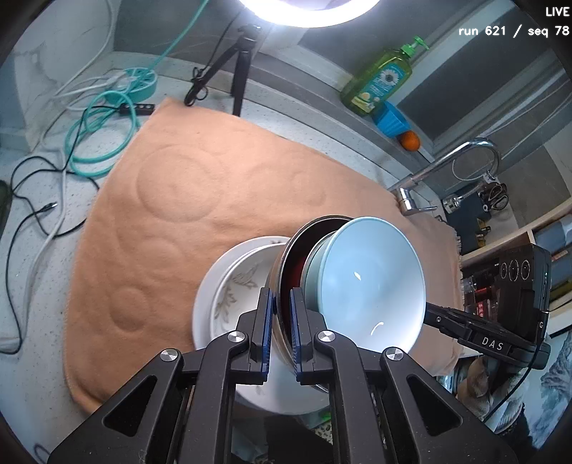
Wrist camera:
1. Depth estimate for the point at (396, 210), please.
472 mm
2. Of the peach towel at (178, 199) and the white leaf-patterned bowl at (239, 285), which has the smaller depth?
the white leaf-patterned bowl
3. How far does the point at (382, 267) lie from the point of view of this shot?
160 mm
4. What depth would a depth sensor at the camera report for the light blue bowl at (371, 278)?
158 mm
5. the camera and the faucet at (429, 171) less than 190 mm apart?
nope
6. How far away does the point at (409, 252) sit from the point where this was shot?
159 mm
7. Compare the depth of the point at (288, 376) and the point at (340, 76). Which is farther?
the point at (340, 76)
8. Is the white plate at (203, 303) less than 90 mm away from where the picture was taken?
nope
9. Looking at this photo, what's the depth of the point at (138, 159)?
227 mm
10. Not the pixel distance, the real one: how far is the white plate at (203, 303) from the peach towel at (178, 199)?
129 mm
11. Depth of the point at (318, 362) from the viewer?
68 mm
